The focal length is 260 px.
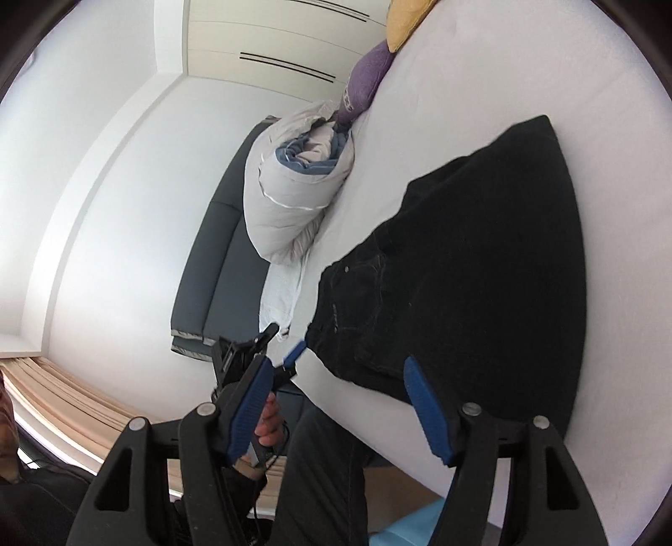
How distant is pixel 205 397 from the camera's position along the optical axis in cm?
128.0

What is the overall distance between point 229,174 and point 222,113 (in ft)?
2.697

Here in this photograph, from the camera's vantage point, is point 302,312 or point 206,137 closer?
point 302,312

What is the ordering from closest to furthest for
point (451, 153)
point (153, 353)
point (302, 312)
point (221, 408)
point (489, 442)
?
point (489, 442), point (221, 408), point (451, 153), point (302, 312), point (153, 353)

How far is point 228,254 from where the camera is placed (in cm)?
133.2

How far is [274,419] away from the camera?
38.8cm

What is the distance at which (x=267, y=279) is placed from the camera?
113.7 cm

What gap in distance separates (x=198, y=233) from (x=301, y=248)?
776mm

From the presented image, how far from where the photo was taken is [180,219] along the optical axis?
1.426m

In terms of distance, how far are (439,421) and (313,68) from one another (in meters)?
2.693

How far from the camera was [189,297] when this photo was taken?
4.047 feet

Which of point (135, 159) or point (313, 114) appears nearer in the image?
point (313, 114)

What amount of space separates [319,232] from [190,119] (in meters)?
1.787

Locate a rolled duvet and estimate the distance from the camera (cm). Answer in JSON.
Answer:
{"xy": [290, 202], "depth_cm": 69.7}

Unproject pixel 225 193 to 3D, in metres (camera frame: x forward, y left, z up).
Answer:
(1.412, 0.673, 0.578)

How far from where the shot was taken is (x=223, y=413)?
72 mm

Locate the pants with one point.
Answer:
[471, 269]

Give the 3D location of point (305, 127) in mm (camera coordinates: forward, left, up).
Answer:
(783, 106, 567)

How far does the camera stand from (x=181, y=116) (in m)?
1.529

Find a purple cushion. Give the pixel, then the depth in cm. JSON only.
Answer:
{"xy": [366, 80], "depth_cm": 67.4}
